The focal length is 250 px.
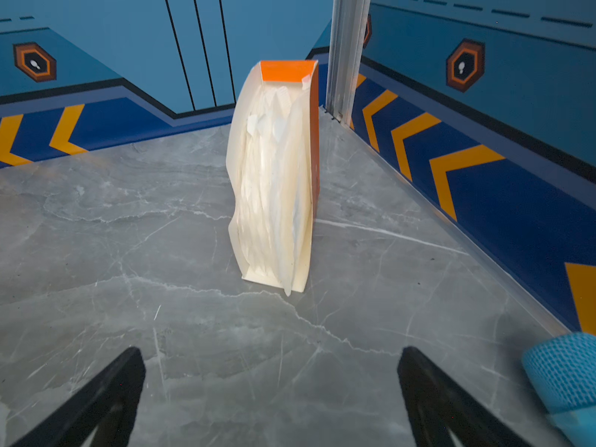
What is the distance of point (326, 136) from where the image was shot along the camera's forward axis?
38.9 centimetres

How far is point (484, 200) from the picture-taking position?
29.7cm

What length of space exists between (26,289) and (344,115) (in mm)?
506

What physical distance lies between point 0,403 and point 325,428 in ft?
0.705

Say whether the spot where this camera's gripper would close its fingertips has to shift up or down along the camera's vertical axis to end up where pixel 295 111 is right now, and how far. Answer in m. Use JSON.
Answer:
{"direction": "up", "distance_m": 0.124}

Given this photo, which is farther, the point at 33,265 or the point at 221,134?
the point at 221,134

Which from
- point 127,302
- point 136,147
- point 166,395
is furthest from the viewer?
point 136,147

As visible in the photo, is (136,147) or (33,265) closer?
(33,265)

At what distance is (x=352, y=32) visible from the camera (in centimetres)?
40.4

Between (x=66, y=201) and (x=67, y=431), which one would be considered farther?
(x=66, y=201)

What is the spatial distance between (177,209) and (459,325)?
0.285 meters

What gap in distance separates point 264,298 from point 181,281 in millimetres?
76

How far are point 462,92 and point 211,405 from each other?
36.4 centimetres

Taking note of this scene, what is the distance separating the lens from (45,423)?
5.8cm

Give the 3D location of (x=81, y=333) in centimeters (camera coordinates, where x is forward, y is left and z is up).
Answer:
(18.4, 17.0, -8.1)

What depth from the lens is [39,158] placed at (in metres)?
0.370

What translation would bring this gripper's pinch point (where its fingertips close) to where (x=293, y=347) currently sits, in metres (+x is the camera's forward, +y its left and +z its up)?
(0.092, -0.006, -0.037)

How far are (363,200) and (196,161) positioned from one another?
0.752 feet

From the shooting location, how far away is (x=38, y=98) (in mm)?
324

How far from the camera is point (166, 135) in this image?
1.388 ft

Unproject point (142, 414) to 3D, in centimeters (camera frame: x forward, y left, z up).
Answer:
(15.5, 10.0, -11.5)

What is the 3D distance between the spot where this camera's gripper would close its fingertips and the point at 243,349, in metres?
0.101

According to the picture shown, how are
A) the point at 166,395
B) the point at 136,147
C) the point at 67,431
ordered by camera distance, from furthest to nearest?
the point at 136,147, the point at 166,395, the point at 67,431

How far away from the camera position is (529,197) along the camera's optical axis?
25.7cm

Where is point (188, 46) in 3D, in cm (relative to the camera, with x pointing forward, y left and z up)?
(35.9, 16.6, 25.1)

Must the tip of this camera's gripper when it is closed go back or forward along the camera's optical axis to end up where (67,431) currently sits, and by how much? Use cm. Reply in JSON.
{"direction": "back", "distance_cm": 3.8}

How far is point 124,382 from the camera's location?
0.079m
